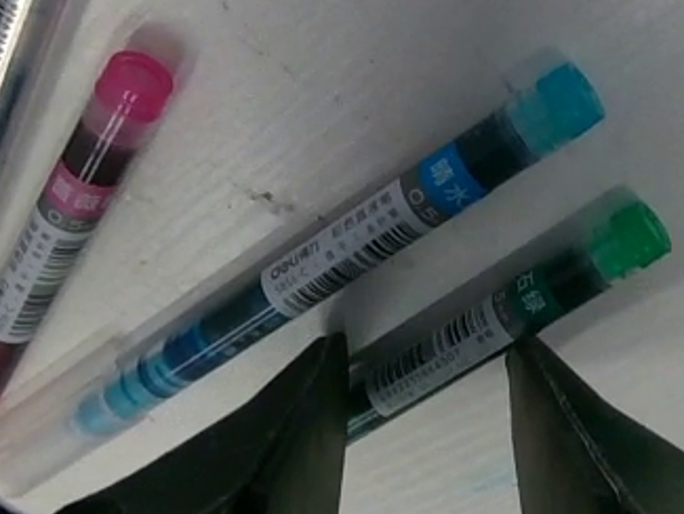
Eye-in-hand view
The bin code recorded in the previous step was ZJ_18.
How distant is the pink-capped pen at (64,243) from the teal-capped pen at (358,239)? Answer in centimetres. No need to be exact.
About 5 centimetres.
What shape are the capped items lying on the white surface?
Long, thin cylinders
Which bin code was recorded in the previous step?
ZJ_18
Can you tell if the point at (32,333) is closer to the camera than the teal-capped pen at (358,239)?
No.
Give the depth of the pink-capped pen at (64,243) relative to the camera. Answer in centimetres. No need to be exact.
About 13 centimetres.
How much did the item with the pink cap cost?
I can't tell its price from the photo.
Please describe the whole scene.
Several slim, labelled tubes that look like pens or refills lie on a white surface, with pink, blue and green caps. Two dark gripper jaws reach in from the bottom of the view, on either side of the green-capped one.
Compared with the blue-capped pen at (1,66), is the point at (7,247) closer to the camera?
No.
